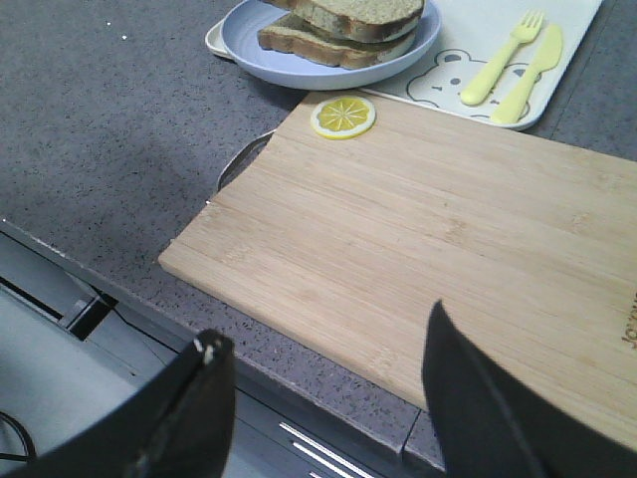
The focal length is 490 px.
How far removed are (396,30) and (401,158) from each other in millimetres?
136

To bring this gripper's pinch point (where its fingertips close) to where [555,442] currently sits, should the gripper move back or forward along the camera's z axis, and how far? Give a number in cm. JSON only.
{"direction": "back", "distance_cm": 5.0}

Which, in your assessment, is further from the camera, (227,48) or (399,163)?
(227,48)

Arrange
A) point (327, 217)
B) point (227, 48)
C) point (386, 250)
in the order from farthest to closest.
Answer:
point (227, 48)
point (327, 217)
point (386, 250)

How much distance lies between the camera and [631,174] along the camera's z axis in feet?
1.182

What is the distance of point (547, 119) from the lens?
43.1 cm

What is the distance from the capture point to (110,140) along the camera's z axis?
493 millimetres

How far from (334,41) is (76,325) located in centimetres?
47.9

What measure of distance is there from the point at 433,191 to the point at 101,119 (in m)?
0.356

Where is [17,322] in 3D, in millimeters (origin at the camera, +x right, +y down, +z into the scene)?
(-867, 275, 1439)

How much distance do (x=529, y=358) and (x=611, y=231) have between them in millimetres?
115

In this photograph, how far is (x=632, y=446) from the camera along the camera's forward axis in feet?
0.830

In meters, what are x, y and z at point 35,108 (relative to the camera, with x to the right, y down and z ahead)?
(-0.310, -0.132, 0.547)

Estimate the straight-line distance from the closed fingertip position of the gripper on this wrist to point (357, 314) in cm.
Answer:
20.7

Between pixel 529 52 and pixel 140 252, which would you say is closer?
pixel 140 252

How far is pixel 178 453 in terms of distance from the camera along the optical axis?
3.09 inches

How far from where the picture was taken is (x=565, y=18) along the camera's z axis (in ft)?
1.685

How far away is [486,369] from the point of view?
0.088 metres

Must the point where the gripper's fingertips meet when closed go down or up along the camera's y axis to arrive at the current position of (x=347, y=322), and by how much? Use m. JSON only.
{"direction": "down", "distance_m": 0.029}

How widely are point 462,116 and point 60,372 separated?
51.06 inches

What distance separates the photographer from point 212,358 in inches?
3.81

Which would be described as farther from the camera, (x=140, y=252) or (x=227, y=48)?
(x=227, y=48)

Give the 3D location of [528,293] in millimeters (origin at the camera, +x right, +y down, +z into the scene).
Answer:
(135, 42, 313)

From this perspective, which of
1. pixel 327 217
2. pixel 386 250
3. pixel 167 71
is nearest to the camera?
pixel 386 250

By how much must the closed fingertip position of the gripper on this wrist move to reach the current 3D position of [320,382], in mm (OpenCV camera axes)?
(1, 67, 195)

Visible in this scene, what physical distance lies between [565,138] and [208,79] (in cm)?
36.0

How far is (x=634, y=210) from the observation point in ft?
1.120
